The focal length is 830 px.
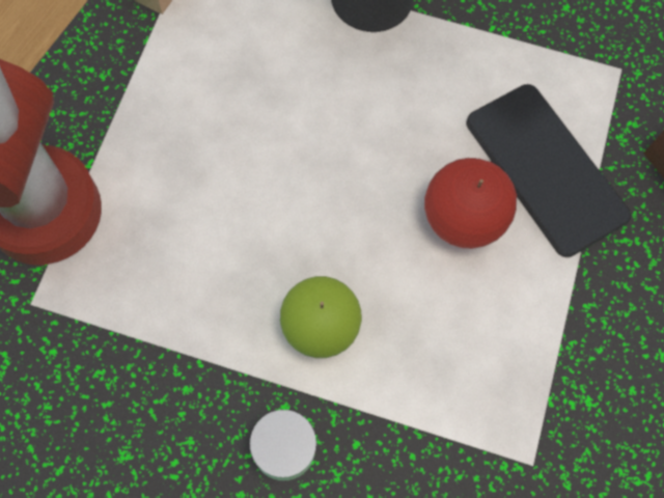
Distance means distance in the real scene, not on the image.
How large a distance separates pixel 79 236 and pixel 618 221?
1.372 ft

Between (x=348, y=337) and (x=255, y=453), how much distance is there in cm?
10.2

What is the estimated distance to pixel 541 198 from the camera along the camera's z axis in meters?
0.67

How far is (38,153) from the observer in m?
0.56

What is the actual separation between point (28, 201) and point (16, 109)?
0.09 m

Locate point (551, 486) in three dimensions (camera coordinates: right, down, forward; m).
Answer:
(0.158, 0.170, 0.603)

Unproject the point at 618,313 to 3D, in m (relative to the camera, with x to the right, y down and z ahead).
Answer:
(0.221, 0.050, 0.647)

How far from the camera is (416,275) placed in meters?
0.65

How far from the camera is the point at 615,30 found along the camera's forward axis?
0.73 m

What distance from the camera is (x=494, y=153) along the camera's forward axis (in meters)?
0.68

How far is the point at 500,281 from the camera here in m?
0.65

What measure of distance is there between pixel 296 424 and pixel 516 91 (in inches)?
13.07

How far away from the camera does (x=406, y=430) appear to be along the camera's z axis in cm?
61.2

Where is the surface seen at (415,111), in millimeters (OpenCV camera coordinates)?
(70, -115, 697)

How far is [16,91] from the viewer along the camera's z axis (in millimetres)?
507

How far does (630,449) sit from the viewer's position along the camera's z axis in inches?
24.16
